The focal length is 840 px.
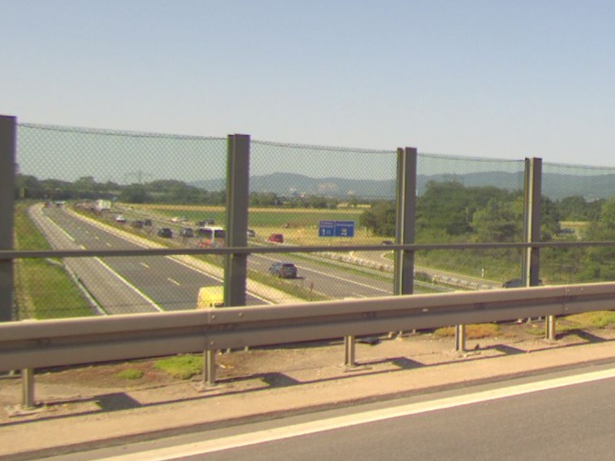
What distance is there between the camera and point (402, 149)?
9.24m

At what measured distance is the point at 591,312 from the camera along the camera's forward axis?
34.2ft

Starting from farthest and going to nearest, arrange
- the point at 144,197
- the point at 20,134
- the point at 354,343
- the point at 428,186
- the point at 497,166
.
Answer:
the point at 497,166 → the point at 428,186 → the point at 354,343 → the point at 144,197 → the point at 20,134

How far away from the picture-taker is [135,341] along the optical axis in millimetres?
6393

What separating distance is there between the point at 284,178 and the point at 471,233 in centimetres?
252

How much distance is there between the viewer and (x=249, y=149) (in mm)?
8202

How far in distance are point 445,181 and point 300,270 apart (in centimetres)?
204

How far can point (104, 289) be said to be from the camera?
25.6 ft

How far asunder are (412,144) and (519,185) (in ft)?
5.99

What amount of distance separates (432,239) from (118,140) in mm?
3620

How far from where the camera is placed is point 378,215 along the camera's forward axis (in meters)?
9.20

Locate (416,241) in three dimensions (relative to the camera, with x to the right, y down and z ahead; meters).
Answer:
(1.20, 0.11, 9.22)

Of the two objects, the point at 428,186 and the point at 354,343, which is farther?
the point at 428,186

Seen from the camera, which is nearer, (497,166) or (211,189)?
(211,189)

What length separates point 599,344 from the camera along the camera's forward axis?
28.8ft

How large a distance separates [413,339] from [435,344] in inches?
11.6

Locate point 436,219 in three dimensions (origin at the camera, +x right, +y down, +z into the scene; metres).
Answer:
(1.49, -0.12, 9.60)

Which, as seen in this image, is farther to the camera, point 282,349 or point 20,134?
point 282,349

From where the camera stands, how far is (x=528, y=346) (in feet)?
28.4

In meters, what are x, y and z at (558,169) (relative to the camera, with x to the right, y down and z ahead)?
(3.27, -0.77, 10.58)

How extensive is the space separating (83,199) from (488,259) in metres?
4.69

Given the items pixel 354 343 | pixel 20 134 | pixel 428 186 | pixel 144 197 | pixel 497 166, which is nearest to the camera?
pixel 20 134

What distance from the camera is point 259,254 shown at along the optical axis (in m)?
8.49
